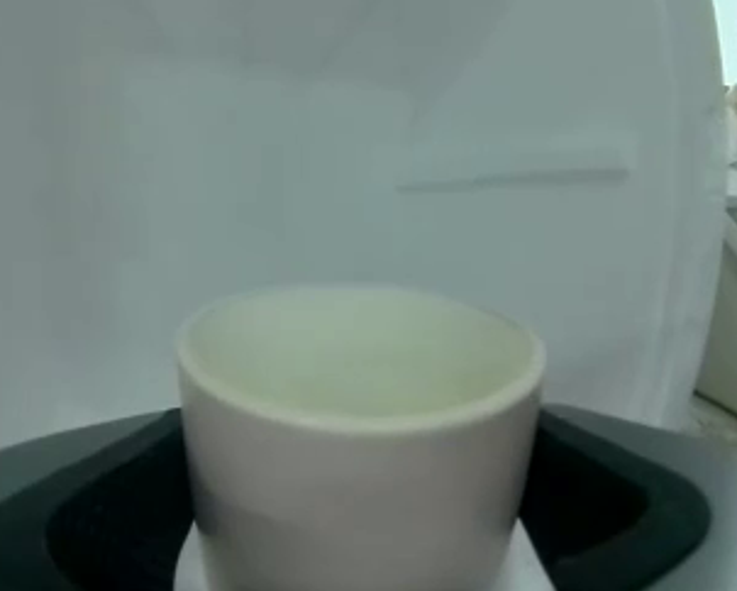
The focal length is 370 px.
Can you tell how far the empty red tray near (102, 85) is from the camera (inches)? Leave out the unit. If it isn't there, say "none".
none

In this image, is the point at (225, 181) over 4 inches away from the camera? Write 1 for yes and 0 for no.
1

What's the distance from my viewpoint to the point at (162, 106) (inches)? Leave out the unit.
6.5

